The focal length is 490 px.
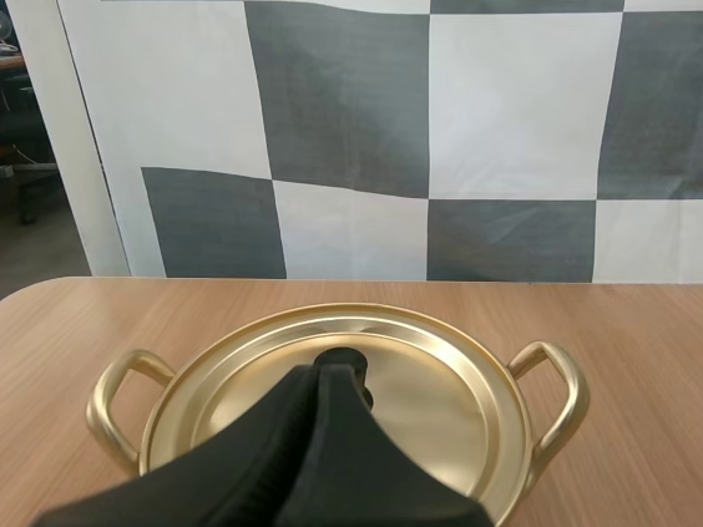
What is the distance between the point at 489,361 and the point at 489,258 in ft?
0.714

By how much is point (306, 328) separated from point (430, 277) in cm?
21.5

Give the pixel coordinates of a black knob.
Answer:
[352, 361]

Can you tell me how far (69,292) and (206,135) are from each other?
7.89 inches

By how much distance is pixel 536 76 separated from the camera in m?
0.402

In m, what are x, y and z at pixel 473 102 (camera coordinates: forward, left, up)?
(0.415, -0.106, 0.140)

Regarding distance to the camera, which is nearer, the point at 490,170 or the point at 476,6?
the point at 476,6

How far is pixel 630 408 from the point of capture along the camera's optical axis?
1.020 ft

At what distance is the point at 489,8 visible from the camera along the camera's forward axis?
388mm

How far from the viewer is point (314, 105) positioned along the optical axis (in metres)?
0.435

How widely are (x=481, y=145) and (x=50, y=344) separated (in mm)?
400

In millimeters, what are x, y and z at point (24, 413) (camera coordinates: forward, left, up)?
(338, 222, -102)

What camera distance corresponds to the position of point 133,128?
492mm

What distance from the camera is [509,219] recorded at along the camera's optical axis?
0.441m

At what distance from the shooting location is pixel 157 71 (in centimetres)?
45.7

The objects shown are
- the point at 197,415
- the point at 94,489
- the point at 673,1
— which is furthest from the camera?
the point at 673,1

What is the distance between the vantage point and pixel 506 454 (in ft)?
0.665

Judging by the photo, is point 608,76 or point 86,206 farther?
point 86,206
